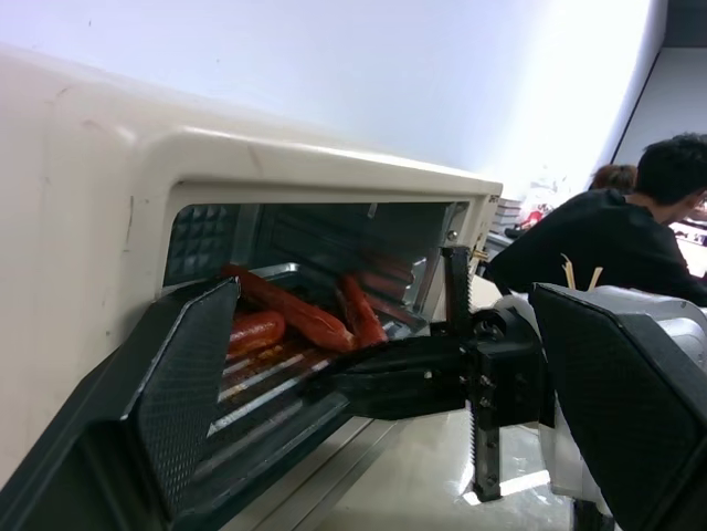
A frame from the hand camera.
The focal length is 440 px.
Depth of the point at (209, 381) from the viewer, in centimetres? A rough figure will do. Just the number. 8
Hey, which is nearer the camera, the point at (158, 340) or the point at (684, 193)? point at (158, 340)
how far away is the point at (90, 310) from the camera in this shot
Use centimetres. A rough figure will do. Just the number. 10
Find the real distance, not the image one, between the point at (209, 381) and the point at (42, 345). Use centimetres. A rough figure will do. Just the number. 5
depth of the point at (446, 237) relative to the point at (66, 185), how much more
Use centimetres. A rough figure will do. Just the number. 26
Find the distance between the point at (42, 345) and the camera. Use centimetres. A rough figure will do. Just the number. 10
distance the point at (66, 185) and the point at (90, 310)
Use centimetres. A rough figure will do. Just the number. 3
